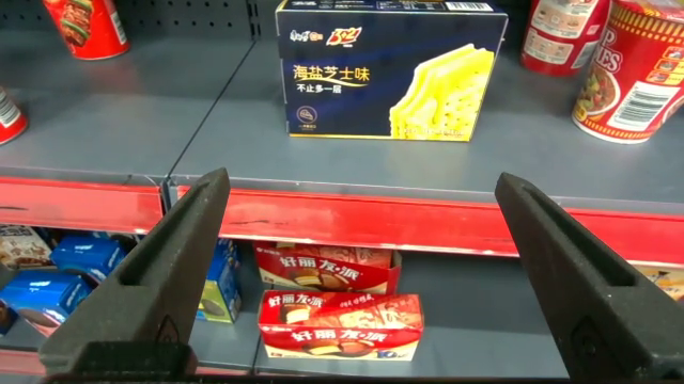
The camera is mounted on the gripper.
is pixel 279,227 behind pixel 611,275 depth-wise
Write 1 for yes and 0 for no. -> 1
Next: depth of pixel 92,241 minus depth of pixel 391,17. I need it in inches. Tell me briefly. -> 12.3 in behind.
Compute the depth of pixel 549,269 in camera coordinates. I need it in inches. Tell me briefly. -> Estimated at 3.6 in.
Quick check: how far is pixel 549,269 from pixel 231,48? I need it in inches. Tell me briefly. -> That's roughly 18.2 in.
